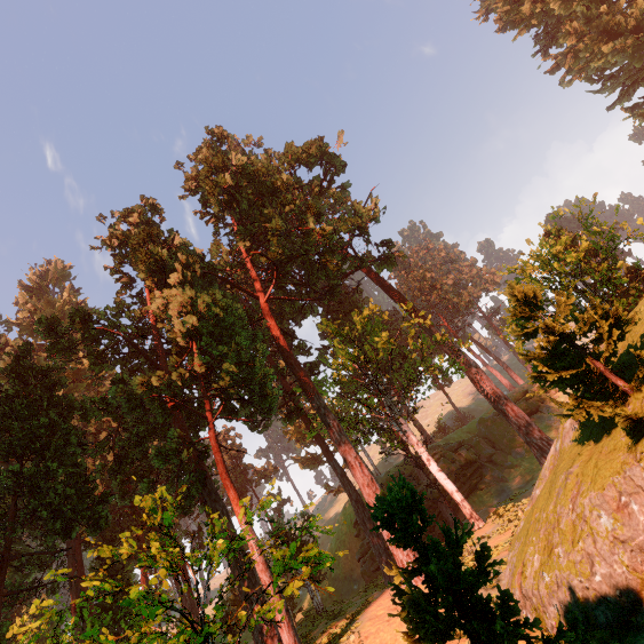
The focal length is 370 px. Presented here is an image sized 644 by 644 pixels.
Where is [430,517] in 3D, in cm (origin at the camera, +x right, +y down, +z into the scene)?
(142, 256, 486)

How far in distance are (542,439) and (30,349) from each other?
36.4 m

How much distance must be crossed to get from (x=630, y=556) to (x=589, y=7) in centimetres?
7260

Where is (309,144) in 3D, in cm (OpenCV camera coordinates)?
(-131, -1752, 3604)

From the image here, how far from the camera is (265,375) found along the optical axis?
1970 centimetres

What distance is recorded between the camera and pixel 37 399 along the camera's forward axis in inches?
872

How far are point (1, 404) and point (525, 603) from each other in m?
26.4

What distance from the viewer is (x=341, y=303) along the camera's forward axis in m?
43.7

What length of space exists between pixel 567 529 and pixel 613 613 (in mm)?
1505

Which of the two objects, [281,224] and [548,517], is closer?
[548,517]

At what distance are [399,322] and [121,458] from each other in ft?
138

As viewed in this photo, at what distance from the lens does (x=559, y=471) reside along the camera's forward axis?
9639mm

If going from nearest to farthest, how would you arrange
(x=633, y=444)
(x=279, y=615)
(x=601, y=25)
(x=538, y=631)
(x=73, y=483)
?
(x=633, y=444)
(x=538, y=631)
(x=279, y=615)
(x=73, y=483)
(x=601, y=25)

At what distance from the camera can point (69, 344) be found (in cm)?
2499

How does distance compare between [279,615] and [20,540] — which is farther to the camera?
[20,540]

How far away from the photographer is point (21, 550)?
3985 centimetres

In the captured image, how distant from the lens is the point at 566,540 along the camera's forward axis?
7.87m

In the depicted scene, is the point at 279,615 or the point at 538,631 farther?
the point at 279,615

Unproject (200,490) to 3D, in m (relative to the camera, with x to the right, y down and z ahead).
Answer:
(-6.11, 8.41, 18.16)

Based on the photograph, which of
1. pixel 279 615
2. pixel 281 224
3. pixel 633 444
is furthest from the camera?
pixel 281 224

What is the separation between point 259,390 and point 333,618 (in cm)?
1281

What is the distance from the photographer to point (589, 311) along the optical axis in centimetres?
918

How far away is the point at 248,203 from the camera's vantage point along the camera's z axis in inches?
1260
